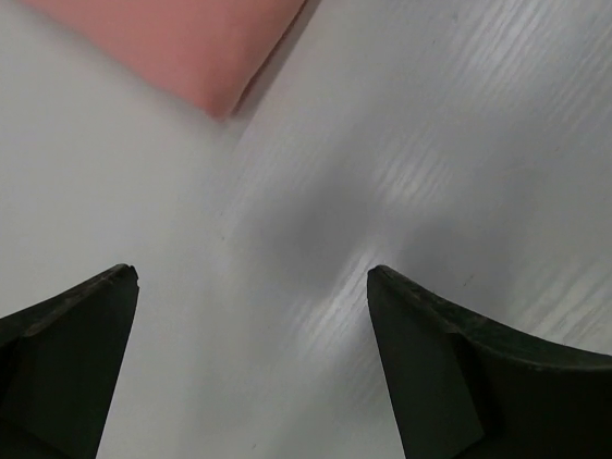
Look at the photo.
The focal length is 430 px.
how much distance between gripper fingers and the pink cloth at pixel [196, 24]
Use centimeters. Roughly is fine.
approx. 9 cm
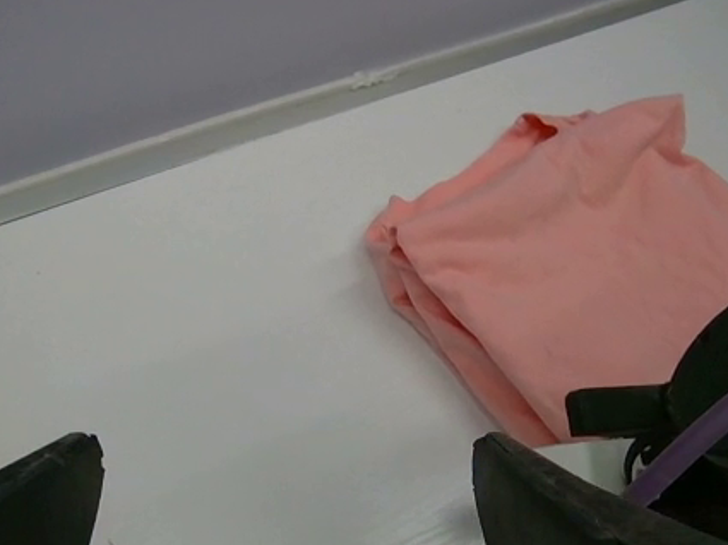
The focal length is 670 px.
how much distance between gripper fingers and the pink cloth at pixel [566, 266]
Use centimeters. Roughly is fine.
approx. 35 cm
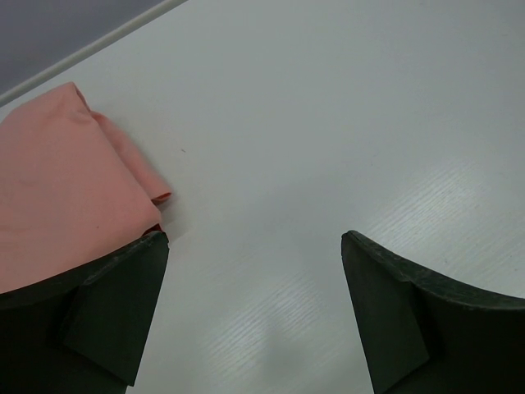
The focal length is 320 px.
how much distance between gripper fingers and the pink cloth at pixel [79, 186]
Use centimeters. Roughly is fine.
approx. 23 cm
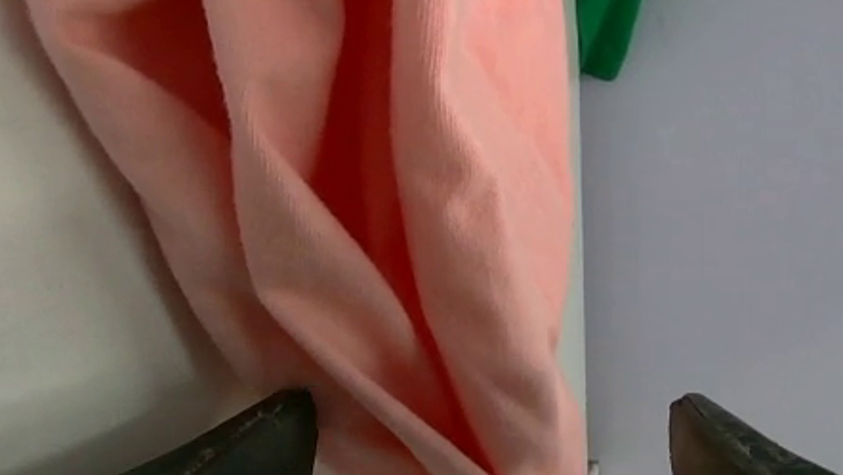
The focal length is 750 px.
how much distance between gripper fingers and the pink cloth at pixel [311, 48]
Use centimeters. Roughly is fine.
approx. 7 cm
